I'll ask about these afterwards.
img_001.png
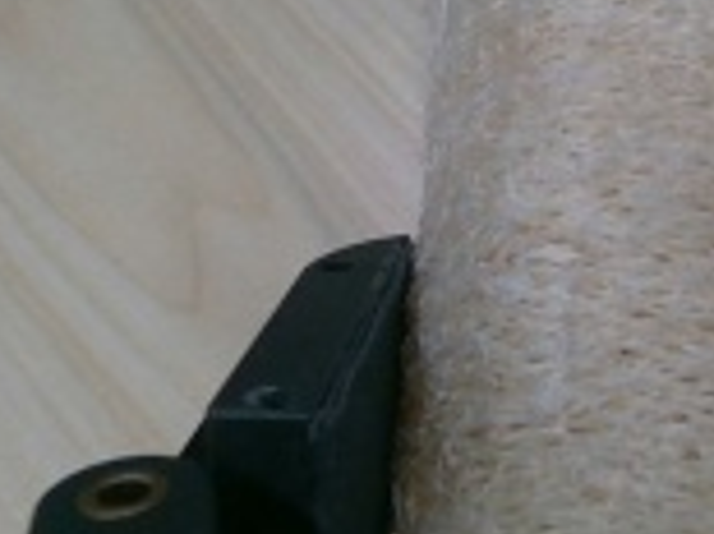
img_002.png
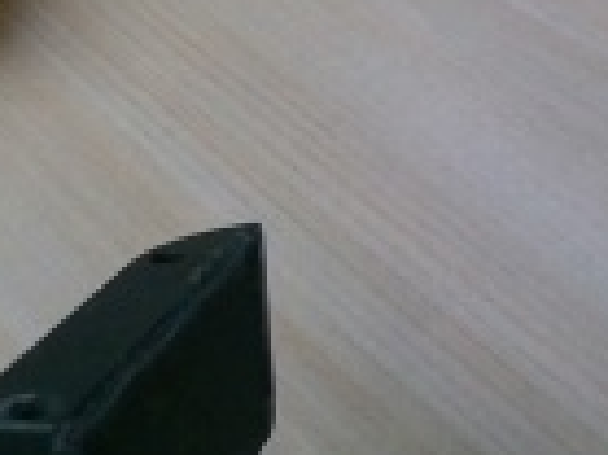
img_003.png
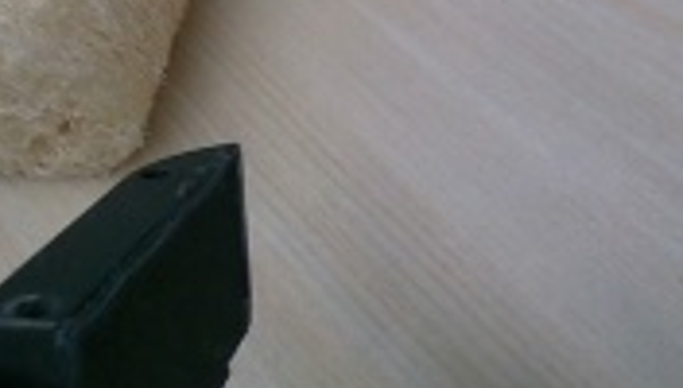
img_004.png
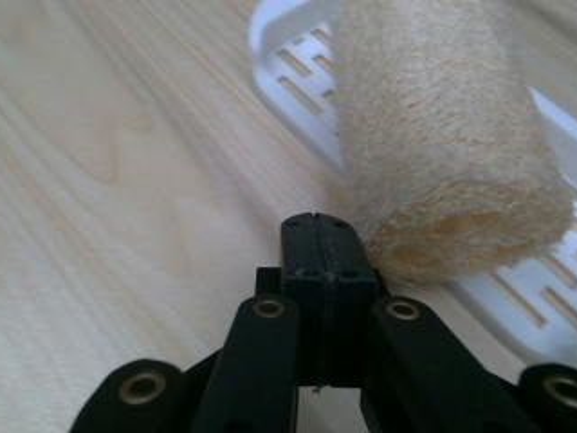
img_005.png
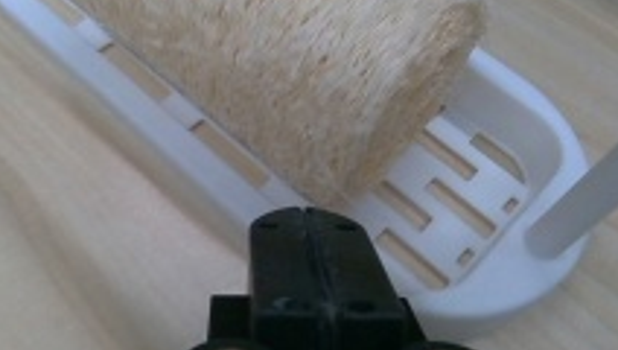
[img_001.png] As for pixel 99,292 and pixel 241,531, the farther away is pixel 99,292.
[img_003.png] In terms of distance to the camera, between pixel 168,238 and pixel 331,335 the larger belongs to pixel 331,335.
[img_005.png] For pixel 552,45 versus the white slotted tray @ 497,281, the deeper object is pixel 552,45.
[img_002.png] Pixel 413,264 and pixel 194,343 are 6 centimetres apart.
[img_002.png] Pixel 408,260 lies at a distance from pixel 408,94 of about 3 centimetres.
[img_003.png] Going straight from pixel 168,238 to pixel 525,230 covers 8 centimetres.
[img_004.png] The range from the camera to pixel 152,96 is 14 centimetres.
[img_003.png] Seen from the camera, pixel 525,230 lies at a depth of 15 centimetres.
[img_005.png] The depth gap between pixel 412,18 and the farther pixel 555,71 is 7 centimetres.
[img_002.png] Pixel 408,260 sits 14 centimetres from the camera.
